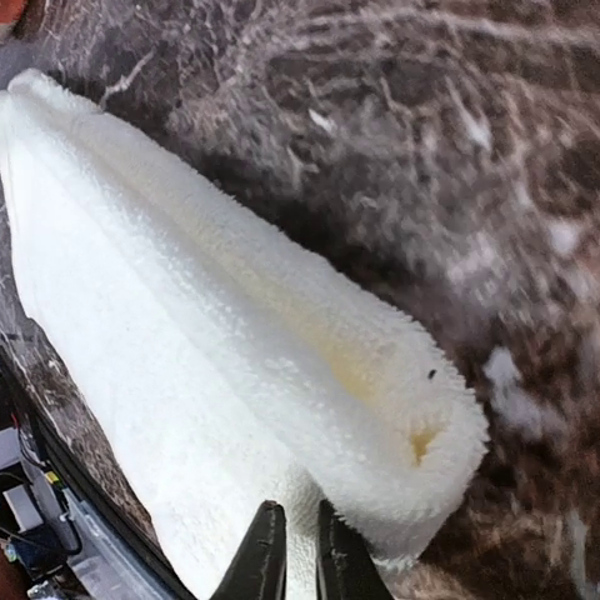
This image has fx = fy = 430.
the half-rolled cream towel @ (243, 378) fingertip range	3.9 cm
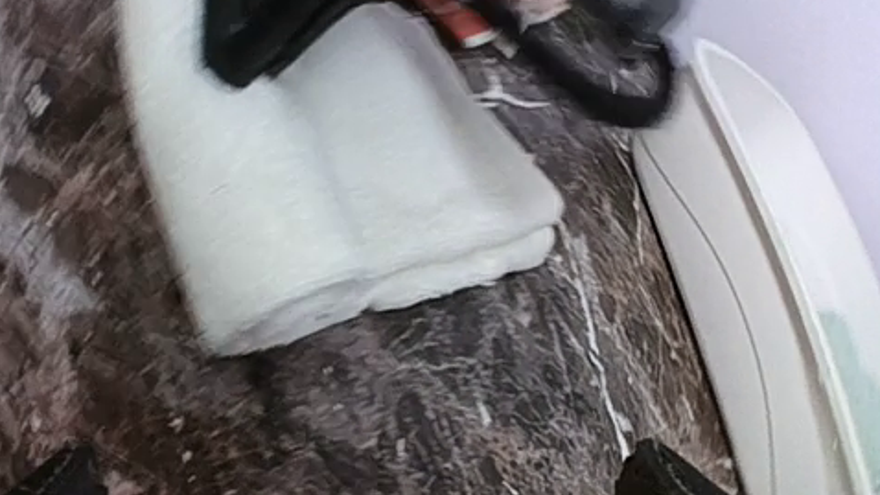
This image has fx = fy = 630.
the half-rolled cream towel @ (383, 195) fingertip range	12.7 cm
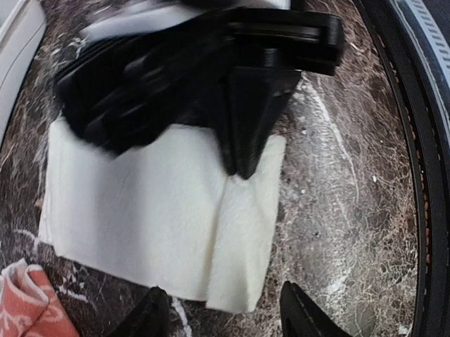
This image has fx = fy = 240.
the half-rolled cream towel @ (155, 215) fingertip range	10.0 cm
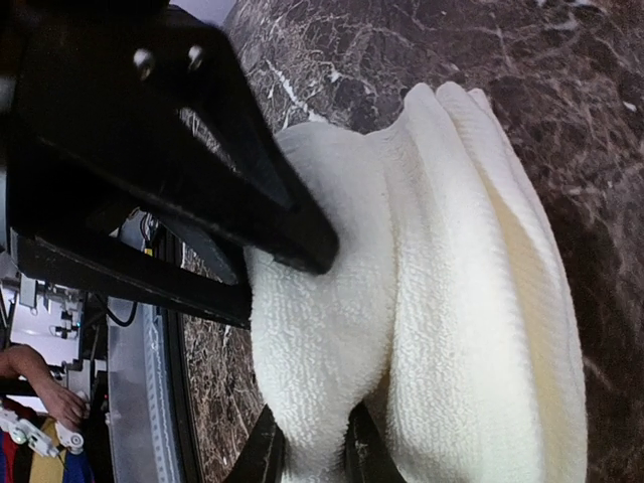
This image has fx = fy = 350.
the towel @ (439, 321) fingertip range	4.7 cm
